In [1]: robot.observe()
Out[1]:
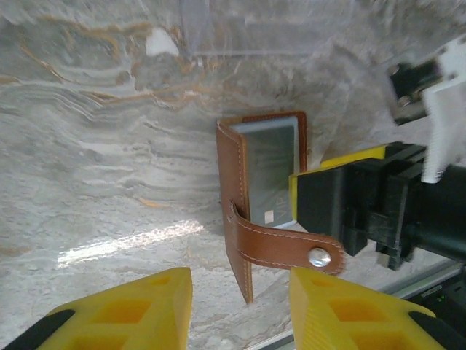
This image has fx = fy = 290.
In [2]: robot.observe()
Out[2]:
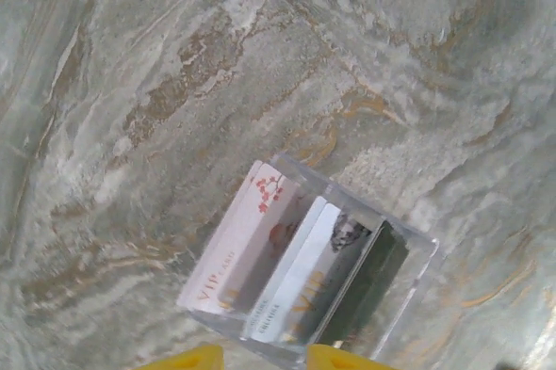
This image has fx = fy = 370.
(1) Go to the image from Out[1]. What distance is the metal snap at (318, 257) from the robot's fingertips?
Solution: 6.7 cm
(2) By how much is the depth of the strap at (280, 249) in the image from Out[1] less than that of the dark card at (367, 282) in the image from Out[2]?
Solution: 5.5 cm
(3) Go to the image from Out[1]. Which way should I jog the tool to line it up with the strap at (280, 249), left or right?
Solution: Right
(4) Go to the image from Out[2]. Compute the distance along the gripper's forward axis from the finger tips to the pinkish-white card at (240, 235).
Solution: 10.9 cm
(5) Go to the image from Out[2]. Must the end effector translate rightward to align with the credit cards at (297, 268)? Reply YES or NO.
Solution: YES
